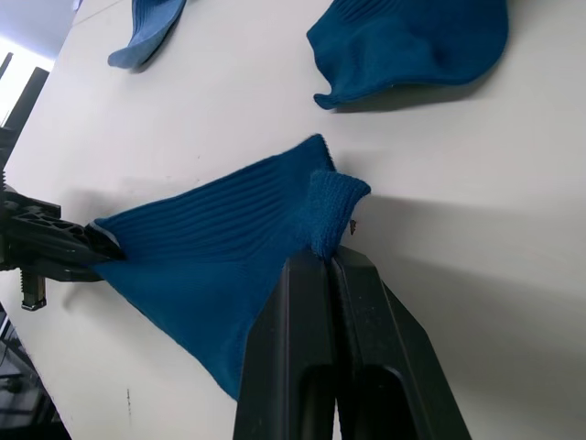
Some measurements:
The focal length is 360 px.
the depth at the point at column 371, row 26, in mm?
Close to 150 mm.
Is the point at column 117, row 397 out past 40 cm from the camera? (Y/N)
N
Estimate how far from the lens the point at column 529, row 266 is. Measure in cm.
Looks like 10.1 cm.
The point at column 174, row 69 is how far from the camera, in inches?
Approximately 11.4 in.
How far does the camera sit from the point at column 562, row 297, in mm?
95 mm.
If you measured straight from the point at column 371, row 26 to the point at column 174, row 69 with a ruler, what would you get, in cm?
Somewhere around 19.3 cm.
